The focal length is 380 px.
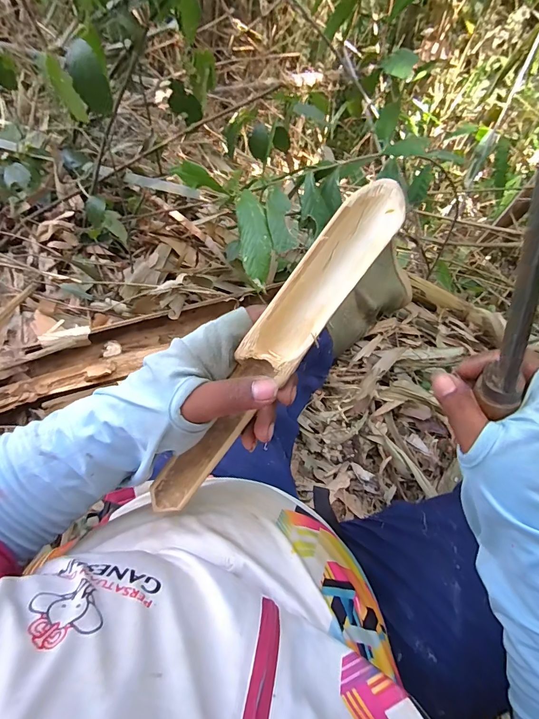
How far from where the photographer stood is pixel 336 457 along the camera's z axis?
715mm

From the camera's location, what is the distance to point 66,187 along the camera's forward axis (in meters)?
0.85

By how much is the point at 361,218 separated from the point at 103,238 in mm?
693

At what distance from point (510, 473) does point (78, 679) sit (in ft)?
0.84

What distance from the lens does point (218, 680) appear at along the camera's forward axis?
0.19 m

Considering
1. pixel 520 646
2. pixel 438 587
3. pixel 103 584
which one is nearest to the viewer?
pixel 103 584

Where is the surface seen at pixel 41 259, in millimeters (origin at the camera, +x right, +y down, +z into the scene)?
(-478, -208, 785)

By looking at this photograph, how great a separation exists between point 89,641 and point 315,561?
18.8 centimetres

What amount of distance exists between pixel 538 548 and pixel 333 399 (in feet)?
1.81

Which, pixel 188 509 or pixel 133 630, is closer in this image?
pixel 133 630

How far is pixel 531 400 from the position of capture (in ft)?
0.79

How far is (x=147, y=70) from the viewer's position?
2.549 feet

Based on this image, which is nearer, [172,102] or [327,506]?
[327,506]

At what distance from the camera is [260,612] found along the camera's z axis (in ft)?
0.79

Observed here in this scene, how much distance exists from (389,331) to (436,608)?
2.225ft

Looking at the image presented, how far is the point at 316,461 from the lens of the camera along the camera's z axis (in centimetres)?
71.7

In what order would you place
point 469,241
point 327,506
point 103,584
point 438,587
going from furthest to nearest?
1. point 469,241
2. point 327,506
3. point 438,587
4. point 103,584

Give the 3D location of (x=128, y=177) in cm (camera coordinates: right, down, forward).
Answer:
(-32.2, -41.3, 85.3)

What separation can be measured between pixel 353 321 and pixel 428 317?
31.3 cm

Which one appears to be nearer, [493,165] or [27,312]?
[27,312]

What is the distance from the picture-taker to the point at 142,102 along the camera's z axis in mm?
808

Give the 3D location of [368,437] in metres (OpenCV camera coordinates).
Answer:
(0.191, 0.150, 0.724)

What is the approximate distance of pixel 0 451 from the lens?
290 mm
